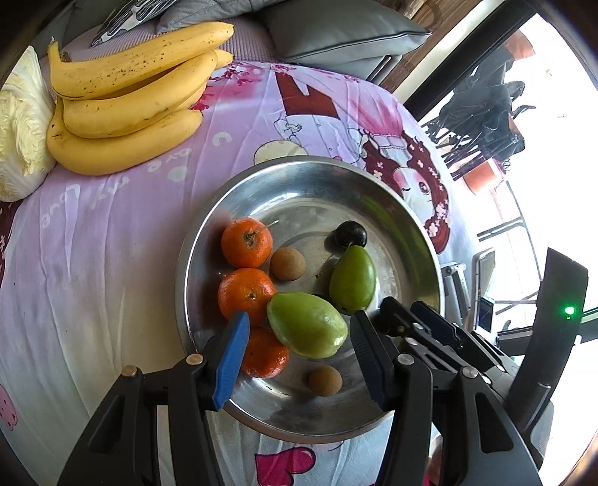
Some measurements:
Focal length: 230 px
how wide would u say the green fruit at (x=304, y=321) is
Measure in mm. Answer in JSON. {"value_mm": 35}
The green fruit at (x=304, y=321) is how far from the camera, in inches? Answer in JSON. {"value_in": 5.0}
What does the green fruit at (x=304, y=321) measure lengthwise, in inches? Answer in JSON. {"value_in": 2.0}
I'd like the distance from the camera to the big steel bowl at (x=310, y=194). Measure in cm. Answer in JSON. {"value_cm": 20.6}
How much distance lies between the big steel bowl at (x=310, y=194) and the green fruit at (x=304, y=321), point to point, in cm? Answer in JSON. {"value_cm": 12.4}
